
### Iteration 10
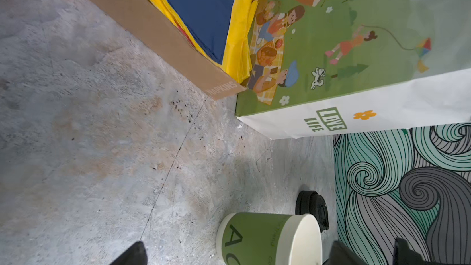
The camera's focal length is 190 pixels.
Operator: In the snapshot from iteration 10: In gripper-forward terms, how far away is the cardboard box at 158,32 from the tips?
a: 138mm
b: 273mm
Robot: a
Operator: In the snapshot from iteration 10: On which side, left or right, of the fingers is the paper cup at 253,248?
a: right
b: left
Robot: a

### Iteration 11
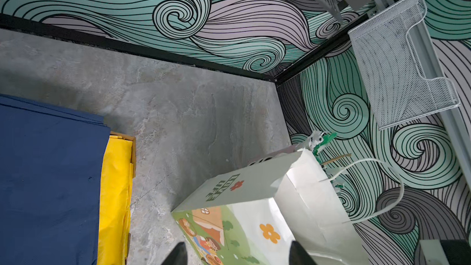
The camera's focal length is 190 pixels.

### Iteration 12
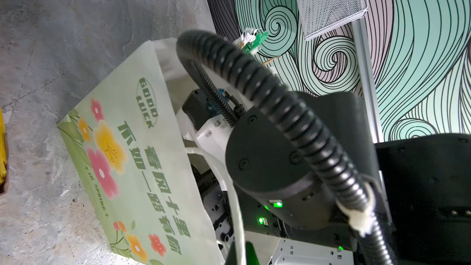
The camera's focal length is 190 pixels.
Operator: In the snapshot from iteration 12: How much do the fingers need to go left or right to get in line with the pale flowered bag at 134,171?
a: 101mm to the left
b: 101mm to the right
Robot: a

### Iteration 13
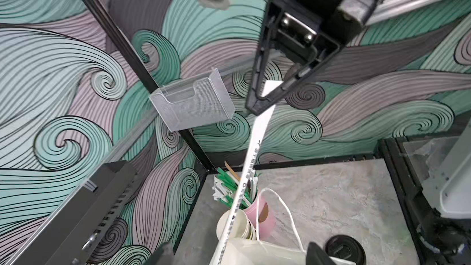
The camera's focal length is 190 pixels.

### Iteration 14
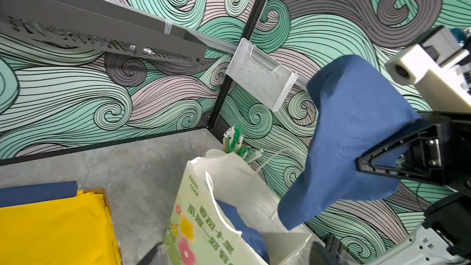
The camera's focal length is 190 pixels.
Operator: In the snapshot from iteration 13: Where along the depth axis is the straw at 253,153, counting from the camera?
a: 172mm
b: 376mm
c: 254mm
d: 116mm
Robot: a
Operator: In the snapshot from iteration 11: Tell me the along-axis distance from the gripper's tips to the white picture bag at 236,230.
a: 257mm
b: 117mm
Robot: b
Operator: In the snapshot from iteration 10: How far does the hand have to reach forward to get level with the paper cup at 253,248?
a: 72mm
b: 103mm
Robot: a
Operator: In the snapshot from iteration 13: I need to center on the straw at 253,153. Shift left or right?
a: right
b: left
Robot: a
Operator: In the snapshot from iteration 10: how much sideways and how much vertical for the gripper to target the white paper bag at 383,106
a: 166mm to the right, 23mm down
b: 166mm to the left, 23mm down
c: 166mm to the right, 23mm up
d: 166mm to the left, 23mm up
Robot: c
